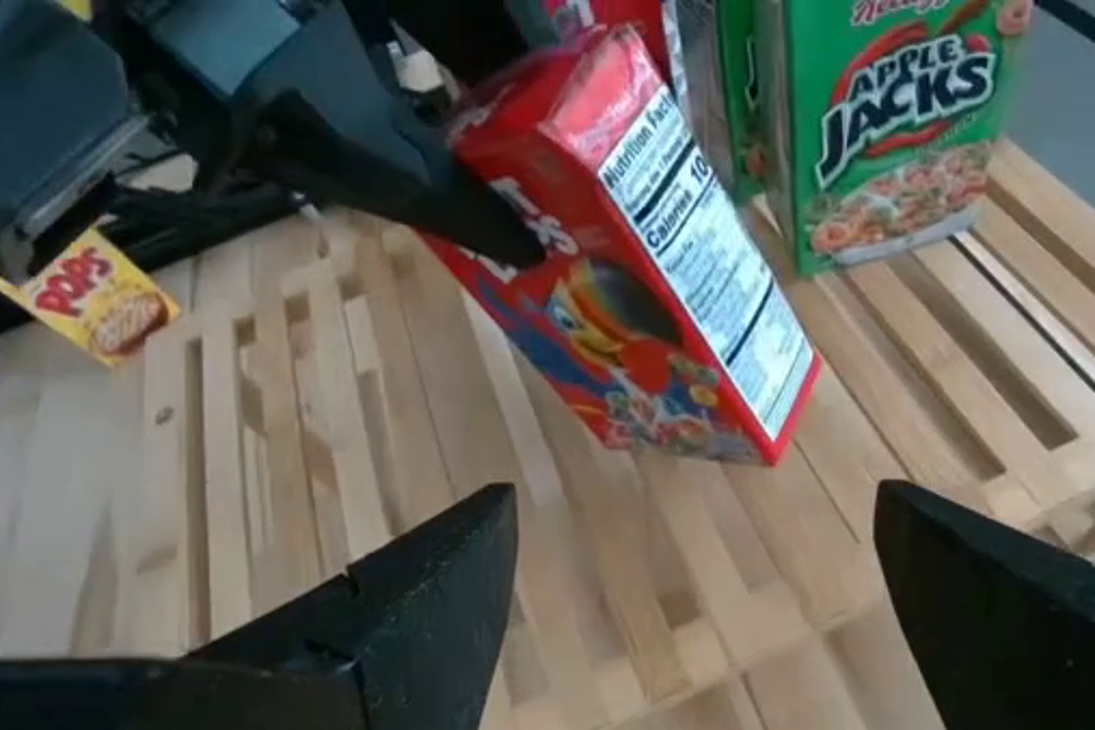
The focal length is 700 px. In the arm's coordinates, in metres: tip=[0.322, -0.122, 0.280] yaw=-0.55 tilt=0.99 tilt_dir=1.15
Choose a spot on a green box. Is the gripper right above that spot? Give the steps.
Green box: pixel (886, 72)
Going straight down, the gripper lands at: (751, 687)
Offset right in the picture ≈ 0.060 m
Offset up in the picture ≈ 0.153 m
Picture right, in the arm's axes = (cos(yaw), sin(yaw)) = (cos(-0.55), sin(-0.55)) = (0.853, -0.523)
Picture up, in the arm's axes = (-sin(yaw), cos(yaw)) = (0.523, 0.853)
Move = offset right × picture right + offset up × picture up = 0.060 × (0.853, -0.523) + 0.153 × (0.523, 0.853) = (0.131, 0.099) m
Goal = tip + move = (0.322, -0.122) + (0.131, 0.099) = (0.453, -0.023) m
Length of the move = √(0.131² + 0.099²) = 0.164 m
Lined up (within 0.02 m)? 0.164 ≥ 0.02, so no
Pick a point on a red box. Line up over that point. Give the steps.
Red box: pixel (651, 320)
Going straight down, the gripper lands at: (751, 687)
Offset right in the picture ≈ -0.014 m
Offset up in the picture ≈ 0.068 m
Picture right, in the arm's axes = (cos(yaw), sin(yaw)) = (cos(-0.55), sin(-0.55)) = (0.853, -0.523)
Picture up, in the arm's axes = (-sin(yaw), cos(yaw)) = (0.523, 0.853)
Move = offset right × picture right + offset up × picture up = -0.014 × (0.853, -0.523) + 0.068 × (0.523, 0.853) = (0.024, 0.065) m
Goal = tip + move = (0.322, -0.122) + (0.024, 0.065) = (0.346, -0.057) m
Length of the move = √(0.024² + 0.065²) = 0.069 m
Lined up to begin with (within 0.02 m)? 0.069 ≥ 0.02, so no
